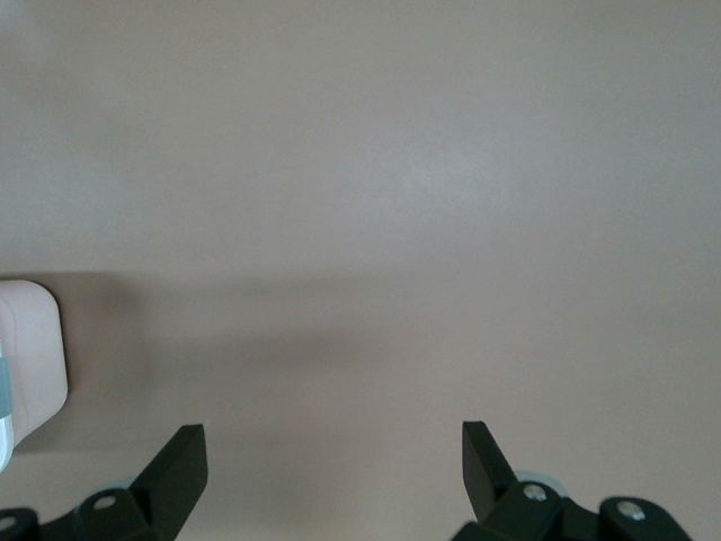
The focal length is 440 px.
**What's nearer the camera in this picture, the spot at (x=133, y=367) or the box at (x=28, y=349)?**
box at (x=28, y=349)

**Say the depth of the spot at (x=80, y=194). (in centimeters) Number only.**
57.5

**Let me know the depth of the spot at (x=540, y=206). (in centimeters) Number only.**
56.7

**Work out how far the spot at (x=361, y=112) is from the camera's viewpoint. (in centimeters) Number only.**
55.7

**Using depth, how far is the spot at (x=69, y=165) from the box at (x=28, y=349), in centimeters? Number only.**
24.1

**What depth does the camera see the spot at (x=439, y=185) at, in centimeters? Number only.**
56.6

